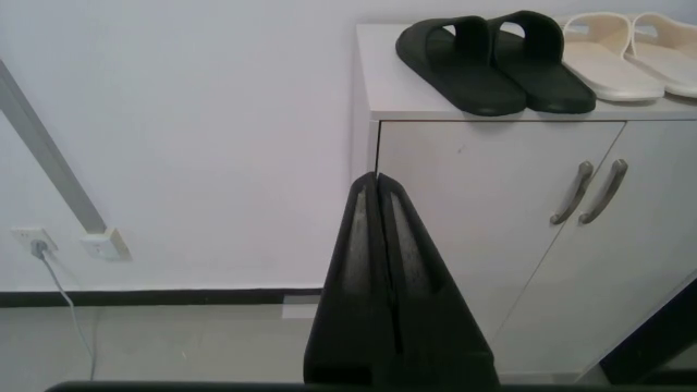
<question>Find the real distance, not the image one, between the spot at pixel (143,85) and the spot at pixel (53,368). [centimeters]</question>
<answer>It's about 69.4 centimeters.</answer>
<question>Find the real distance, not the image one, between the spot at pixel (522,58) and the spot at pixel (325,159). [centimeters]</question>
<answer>It's about 34.8 centimeters.</answer>
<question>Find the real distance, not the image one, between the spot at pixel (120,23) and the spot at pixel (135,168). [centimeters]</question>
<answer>It's about 24.1 centimeters.</answer>
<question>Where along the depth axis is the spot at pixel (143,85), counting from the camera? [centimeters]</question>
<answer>I'd say 52.1 centimeters.</answer>
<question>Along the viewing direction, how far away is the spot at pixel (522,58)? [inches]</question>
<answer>About 13.8 inches from the camera.</answer>
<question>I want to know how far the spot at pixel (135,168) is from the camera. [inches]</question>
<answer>About 24.2 inches from the camera.</answer>
